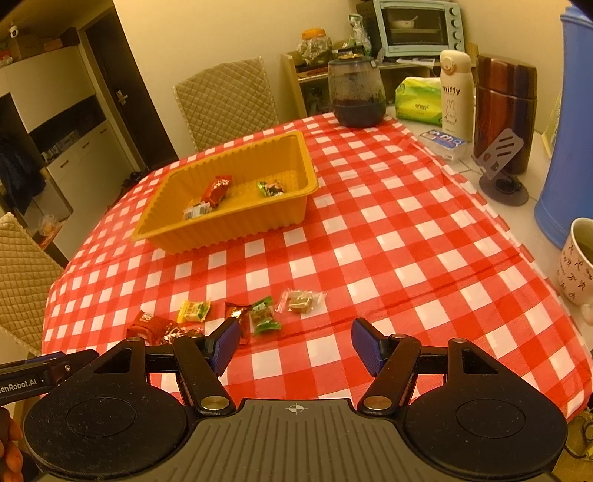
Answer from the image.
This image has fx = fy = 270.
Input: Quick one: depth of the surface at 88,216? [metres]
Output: Approx. 1.981 metres
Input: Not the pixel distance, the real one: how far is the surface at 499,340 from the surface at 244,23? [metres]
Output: Approx. 1.526 metres
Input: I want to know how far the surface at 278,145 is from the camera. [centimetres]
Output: Approx. 46.3 centimetres
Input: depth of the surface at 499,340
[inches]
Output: Approx. 7.8 inches
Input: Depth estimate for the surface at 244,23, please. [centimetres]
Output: Approx. 99.0 centimetres
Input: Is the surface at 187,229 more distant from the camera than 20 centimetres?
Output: Yep
